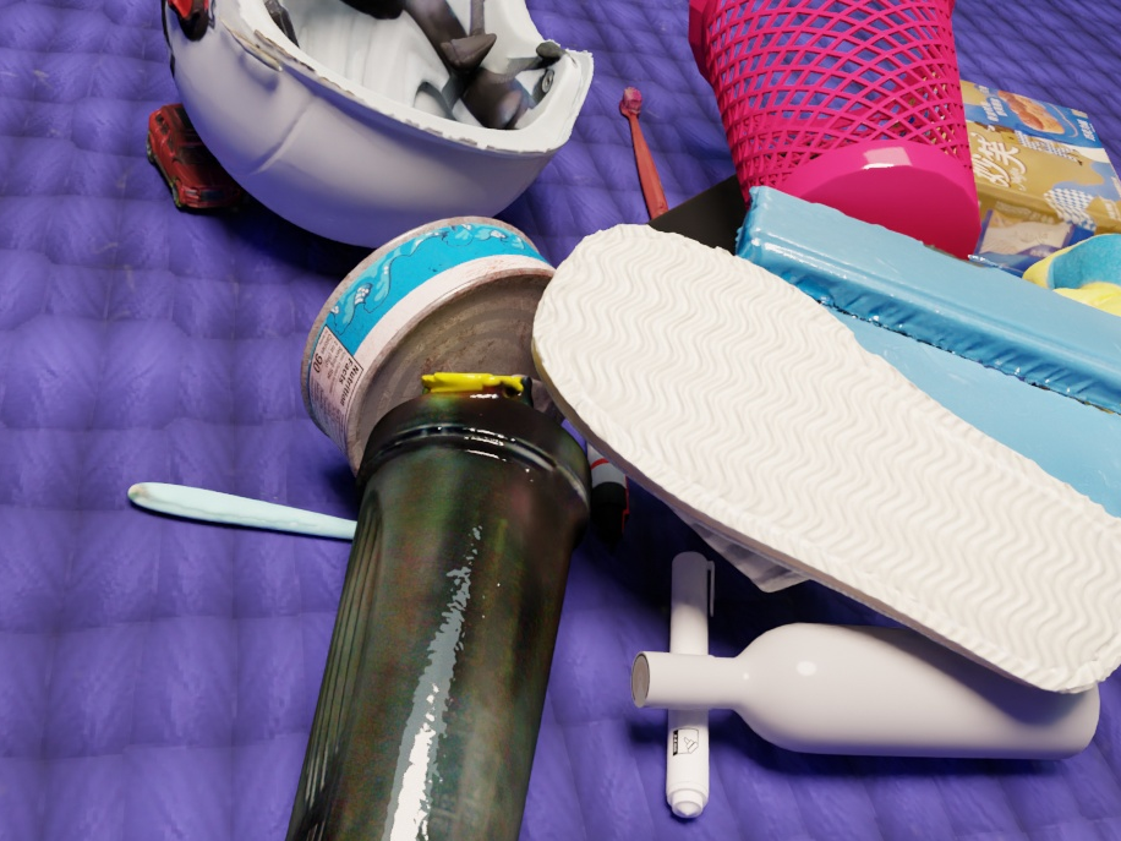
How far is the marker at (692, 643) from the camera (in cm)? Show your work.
Edges: (692, 552), (686, 819)
Real size parallel to the image plane ≈ 11.4 cm
Apparent size = √((692 − 686)² + (819 − 552)²) = 267 px
Focal length ≈ 1120 px
Distance from the camera = focal length × real size / apparent size = 1120 × 11.4 / 267 = 47.8 cm
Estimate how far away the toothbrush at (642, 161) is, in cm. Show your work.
Edges: (626, 87), (657, 216)
Real size parallel to the image plane ≈ 10.0 cm
Apparent size = √((657 − 626)² + (216 − 87)²) = 133 px
Distance from the camera = focal length × real size / apparent size = 1120 × 10.0 / 133 = 84.2 cm
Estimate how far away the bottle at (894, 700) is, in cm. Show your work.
Edges: (632, 676), (1098, 709)
Real size parallel to the image plane ≈ 19.2 cm
Apparent size = √((1098 − 632)² + (709 − 676)²) = 467 px
Distance from the camera = focal length × real size / apparent size = 1120 × 19.2 / 467 = 46.0 cm
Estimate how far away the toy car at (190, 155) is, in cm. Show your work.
Edges: (154, 111), (226, 210)
Real size parallel to the image plane ≈ 7.5 cm
Apparent size = √((226 − 154)² + (210 − 111)²) = 122 px
Distance from the camera = focal length × real size / apparent size = 1120 × 7.5 / 122 = 68.9 cm
